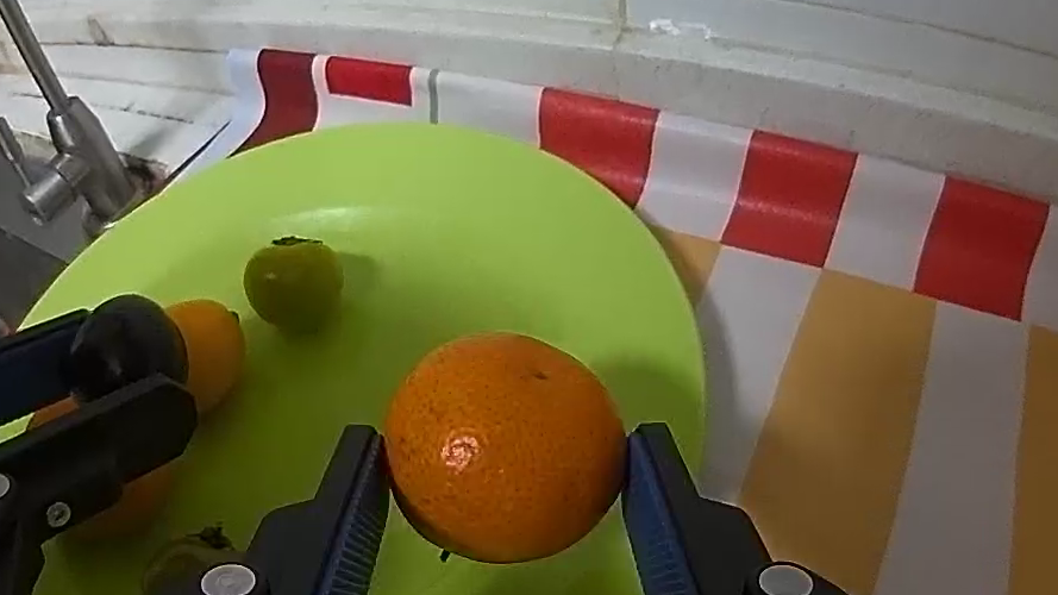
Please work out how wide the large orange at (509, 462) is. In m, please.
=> about 0.04 m
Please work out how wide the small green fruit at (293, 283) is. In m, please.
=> about 0.03 m
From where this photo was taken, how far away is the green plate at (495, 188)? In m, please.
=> about 0.23 m
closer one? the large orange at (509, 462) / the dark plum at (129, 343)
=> the large orange
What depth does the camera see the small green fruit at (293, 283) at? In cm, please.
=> about 20 cm
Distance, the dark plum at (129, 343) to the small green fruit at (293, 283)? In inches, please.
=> about 3 in
